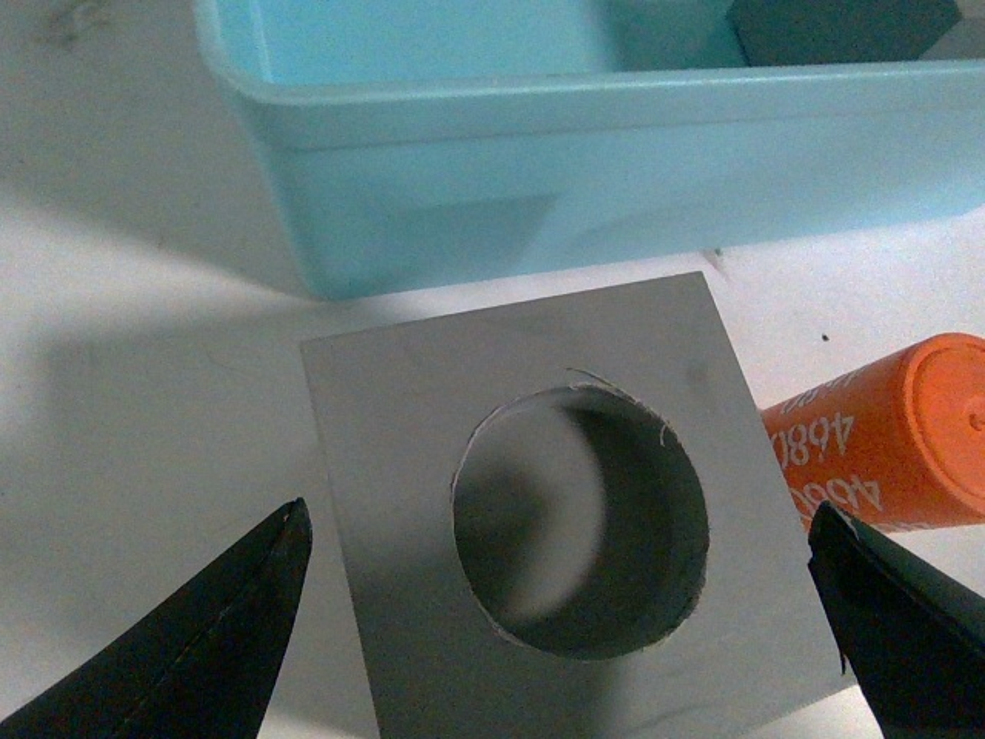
In the image, to point at the blue box near (462, 171), up or down for the end effector?
A. up
B. down
A.
Operator check: the blue box near (462, 171) left or right of TCP?
A. left
B. right
A.
Should the hand be moved left or right to match up with the orange cylinder near (884, 439)?
A. right
B. left
A.
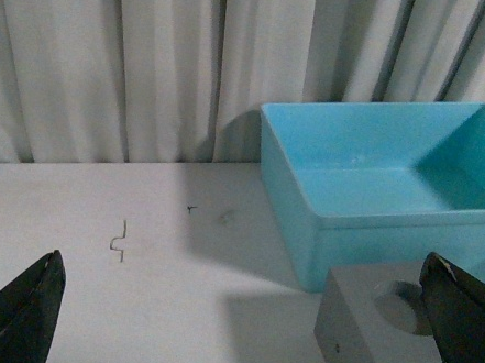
In the image, to point at the round-recess cube near (371, 356), up or down for the end effector?
A. down
B. up
A.
Operator check: the round-recess cube near (371, 356) left or right of TCP?
A. left
B. right
B.
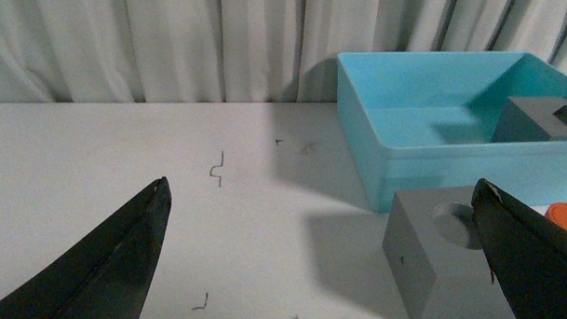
In the image, to point at the round-recess cube near (443, 257), up or down for the end effector?
A. up
B. down
B.
Operator check: the round-recess cube near (443, 257) left or right of TCP?
A. right
B. left
A.
